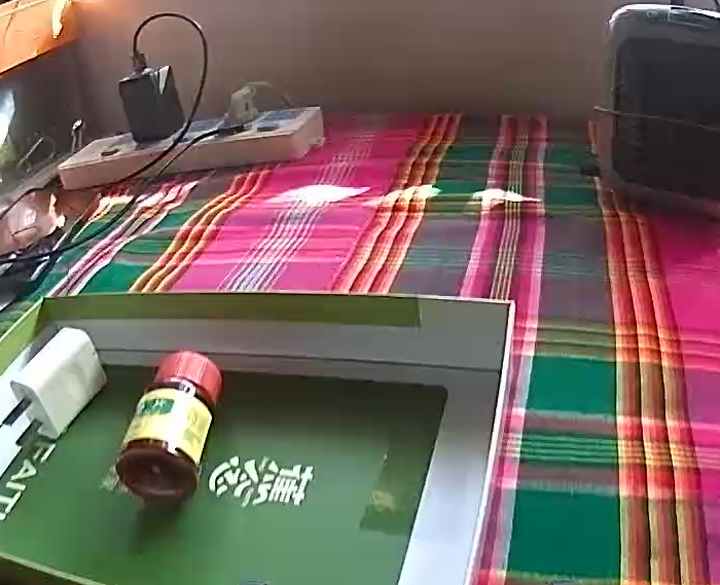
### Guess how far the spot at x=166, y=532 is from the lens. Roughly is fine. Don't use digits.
twenty-one centimetres

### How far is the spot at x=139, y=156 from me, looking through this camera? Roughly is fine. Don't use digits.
fifty-five centimetres

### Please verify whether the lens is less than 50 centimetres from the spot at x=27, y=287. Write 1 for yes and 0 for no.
1

